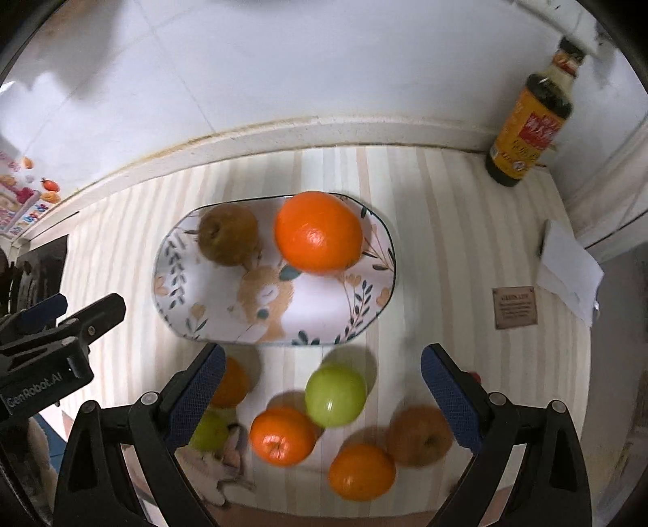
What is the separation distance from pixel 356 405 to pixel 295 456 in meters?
0.08

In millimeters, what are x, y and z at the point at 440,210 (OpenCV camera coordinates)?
(141, -78, 269)

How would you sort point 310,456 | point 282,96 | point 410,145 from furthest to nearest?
1. point 410,145
2. point 282,96
3. point 310,456

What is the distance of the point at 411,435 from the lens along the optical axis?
0.550ft

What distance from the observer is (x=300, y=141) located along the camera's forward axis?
0.30 m

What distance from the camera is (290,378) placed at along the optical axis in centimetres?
23.8

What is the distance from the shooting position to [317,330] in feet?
0.76

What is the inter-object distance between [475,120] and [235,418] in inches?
18.65

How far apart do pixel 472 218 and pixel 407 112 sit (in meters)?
0.16

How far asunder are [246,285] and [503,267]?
0.30m

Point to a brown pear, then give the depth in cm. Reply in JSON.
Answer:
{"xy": [227, 234], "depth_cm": 21.7}

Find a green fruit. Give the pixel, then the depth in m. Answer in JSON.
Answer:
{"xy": [208, 432], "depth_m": 0.193}

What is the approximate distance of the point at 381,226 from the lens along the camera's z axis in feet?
0.79

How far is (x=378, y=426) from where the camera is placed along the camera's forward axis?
0.708ft

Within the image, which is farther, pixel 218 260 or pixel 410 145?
pixel 410 145

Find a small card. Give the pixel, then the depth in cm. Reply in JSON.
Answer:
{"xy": [515, 307], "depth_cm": 23.0}

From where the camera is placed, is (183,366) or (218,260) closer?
(218,260)

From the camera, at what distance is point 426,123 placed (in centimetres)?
26.0

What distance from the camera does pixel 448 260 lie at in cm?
25.3

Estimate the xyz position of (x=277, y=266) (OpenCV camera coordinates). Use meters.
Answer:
(-0.048, -0.009, 0.262)
